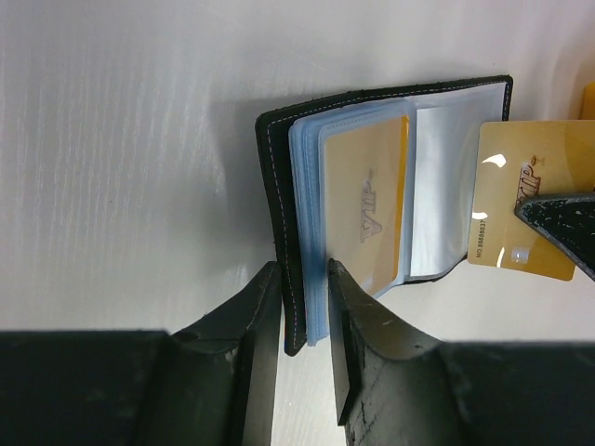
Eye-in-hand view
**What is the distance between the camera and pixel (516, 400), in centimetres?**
The camera is 3.0cm from pixel (516, 400).

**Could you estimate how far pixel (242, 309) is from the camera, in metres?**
0.092m.

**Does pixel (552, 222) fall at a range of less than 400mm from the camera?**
yep

